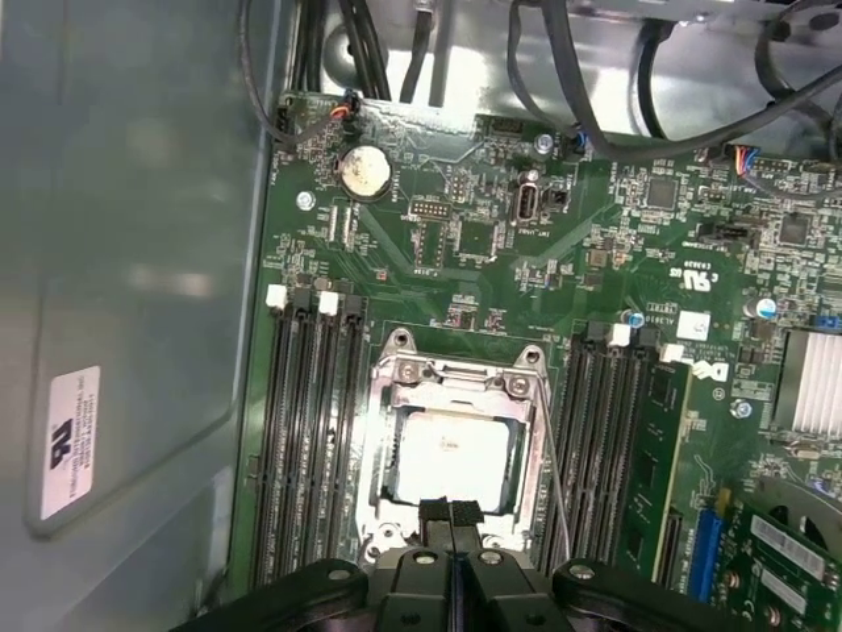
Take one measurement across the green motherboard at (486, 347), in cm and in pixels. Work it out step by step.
True size ≈ 23.2 cm
Edges: (250, 347), (786, 347)
Apparent size = 786 − 250 = 536 px
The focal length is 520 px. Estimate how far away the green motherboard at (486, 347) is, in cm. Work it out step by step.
Distance from the camera = focal length × true size / apparent size = 520 × 23.2 / 536 = 22.5 cm
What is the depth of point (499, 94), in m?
0.23
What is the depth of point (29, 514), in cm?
10.4
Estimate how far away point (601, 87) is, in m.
0.23
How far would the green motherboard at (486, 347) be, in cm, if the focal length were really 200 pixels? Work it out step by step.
Distance from the camera = focal length × true size / apparent size = 200 × 23.2 / 536 = 8.7 cm
